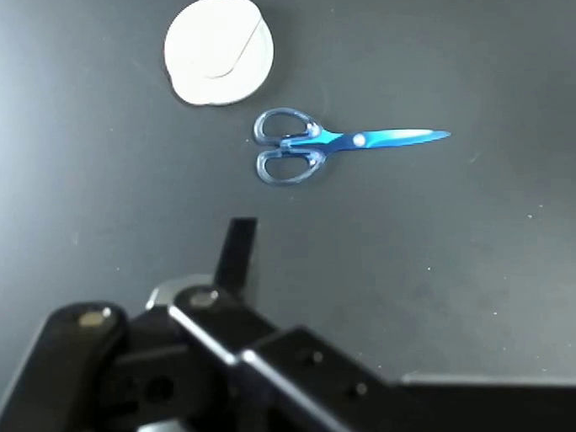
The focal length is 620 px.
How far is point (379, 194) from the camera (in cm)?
51.0
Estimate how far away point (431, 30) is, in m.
0.522
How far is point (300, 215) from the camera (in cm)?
50.6
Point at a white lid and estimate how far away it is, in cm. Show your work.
Location: (220, 46)
Endpoints: (164, 52), (273, 48)
Size in the image = √((273 - 164)² + (52 - 48)²) = 109 px
Actual size ≈ 8.7 cm
Distance = focal length × actual size / size in the image = 620 × 8.7 / 109 = 49.5 cm
